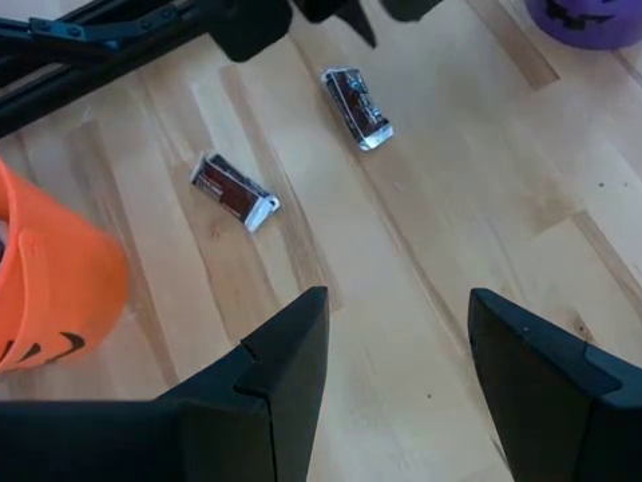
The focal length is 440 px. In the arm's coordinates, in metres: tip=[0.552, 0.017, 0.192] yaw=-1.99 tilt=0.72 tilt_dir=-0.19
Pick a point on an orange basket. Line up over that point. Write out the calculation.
Orange basket: pixel (38, 289)
Where the gripper would land: (441, 363)
Error right in the picture ~ -0.208 m
Error up in the picture ~ 0.031 m
Picture right, in the arm's axes = (cos(yaw), sin(yaw)) = (cos(-1.99), sin(-1.99)) = (-0.407, -0.913)
Picture up, in the arm's axes = (-sin(yaw), cos(yaw)) = (0.913, -0.407)
Move = error right * picture right + error up * picture up = -0.208 * (-0.407, -0.913) + 0.031 * (0.913, -0.407) = (0.113, 0.177) m
New position = tip + move = (0.552, 0.017) + (0.113, 0.177) = (0.665, 0.194) m
Length of the move = sqrt(0.113**2 + 0.177**2) = 0.210 m
Lined up before moving (within 0.02 m)? 0.210 >= 0.02, so no
